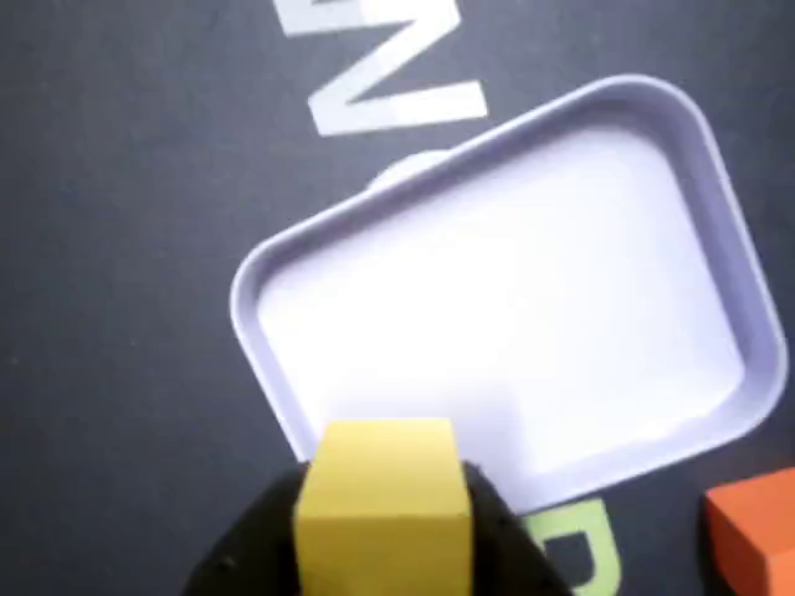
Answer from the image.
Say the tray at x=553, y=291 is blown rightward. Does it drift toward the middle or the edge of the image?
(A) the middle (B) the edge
B
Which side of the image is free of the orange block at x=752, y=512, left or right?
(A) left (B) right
A
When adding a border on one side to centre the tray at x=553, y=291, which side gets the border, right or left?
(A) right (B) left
A
